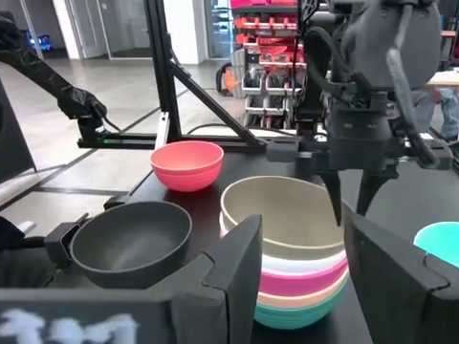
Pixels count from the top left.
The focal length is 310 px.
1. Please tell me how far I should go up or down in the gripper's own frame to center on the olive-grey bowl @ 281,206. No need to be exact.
The gripper should go 5 inches down.
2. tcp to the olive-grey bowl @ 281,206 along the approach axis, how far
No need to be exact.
Close to 10 inches.
